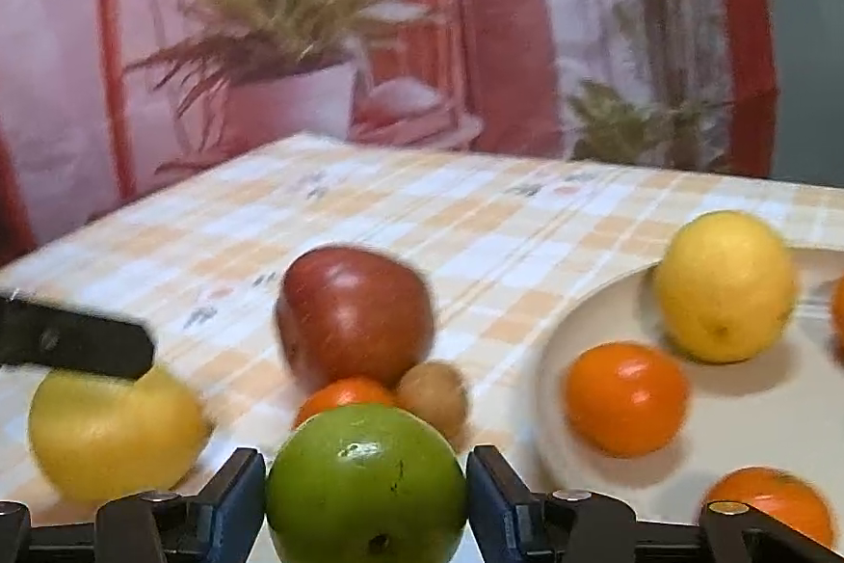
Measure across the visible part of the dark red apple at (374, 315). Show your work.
True span: about 5.9 cm
Endpoints: (275, 320), (432, 313)
Span in pixels = sqrt((432 - 275)^2 + (320 - 313)^2) = 157 px
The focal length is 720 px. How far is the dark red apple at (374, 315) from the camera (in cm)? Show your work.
Distance = focal length * true span / span in pixels = 720 * 5.9 / 157 = 27.1 cm
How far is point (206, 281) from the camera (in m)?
0.420
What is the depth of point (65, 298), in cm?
43.5
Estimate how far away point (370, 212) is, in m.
0.476
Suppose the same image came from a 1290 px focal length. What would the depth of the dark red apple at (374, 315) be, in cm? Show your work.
Distance = focal length * true span / span in pixels = 1290 * 5.9 / 157 = 48.5 cm
